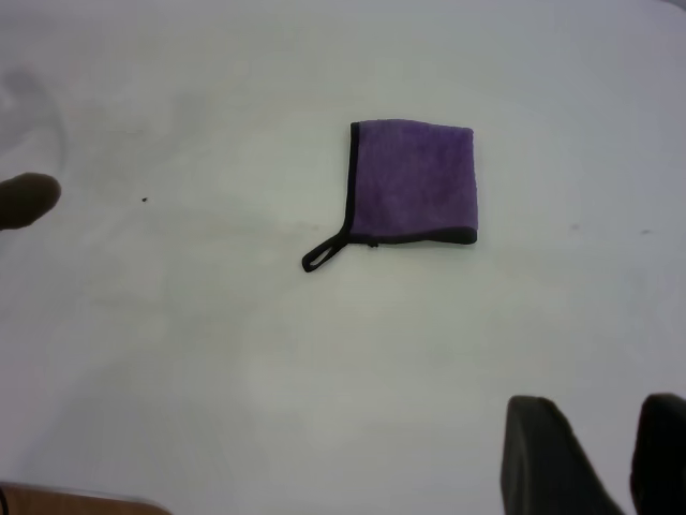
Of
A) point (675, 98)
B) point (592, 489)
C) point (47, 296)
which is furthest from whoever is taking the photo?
point (675, 98)

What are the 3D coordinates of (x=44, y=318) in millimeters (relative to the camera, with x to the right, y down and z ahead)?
(-228, 43, 514)

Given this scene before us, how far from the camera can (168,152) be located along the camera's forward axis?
597mm

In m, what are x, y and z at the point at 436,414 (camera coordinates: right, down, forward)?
(0.073, 0.111, 0.479)

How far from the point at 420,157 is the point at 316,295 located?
159 mm

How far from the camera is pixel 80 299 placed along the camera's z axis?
0.522 m

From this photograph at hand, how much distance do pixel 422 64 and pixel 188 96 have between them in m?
0.234

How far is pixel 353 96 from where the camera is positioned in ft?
2.083

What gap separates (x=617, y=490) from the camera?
1.490ft

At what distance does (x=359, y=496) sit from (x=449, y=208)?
24.1 centimetres

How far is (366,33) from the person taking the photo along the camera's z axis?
2.225 ft

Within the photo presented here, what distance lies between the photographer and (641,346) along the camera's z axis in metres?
0.508

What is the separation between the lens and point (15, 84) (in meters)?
0.635

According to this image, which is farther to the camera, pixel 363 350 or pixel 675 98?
pixel 675 98

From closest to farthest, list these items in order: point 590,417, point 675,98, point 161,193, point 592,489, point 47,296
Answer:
1. point 592,489
2. point 590,417
3. point 47,296
4. point 161,193
5. point 675,98

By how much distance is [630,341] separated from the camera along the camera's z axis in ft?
1.672

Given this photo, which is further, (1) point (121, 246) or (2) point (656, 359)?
(1) point (121, 246)

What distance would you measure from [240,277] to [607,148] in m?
0.356

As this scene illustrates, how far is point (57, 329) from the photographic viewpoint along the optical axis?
509 millimetres

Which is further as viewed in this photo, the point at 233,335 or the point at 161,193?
the point at 161,193

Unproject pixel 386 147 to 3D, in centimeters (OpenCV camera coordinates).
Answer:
(4.4, -10.3, 58.0)

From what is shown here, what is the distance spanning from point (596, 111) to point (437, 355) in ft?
0.995

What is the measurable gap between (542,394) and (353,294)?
162 mm
